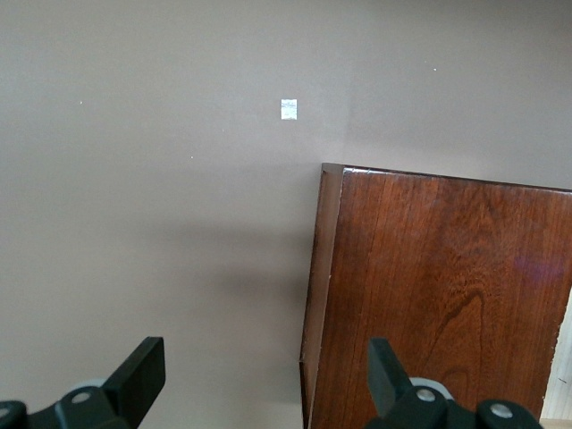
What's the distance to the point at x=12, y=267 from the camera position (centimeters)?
55.8

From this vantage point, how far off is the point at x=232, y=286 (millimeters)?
571

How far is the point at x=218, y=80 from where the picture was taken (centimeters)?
51.9

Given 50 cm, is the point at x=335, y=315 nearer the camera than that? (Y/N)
Y

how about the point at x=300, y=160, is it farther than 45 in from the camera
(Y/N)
N

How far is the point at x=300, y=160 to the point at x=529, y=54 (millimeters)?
384

